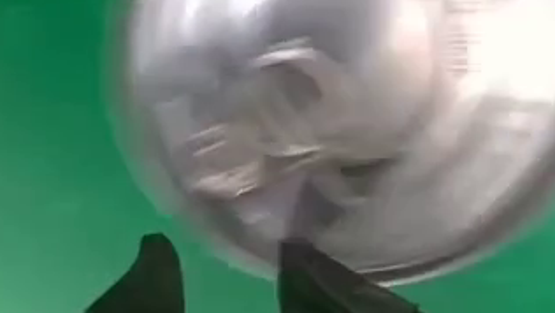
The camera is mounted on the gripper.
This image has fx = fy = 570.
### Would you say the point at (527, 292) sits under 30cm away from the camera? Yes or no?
Yes.

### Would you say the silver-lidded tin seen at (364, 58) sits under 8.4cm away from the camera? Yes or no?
No.

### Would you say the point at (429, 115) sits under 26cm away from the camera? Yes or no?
Yes.

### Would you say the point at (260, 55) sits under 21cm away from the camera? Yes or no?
Yes.

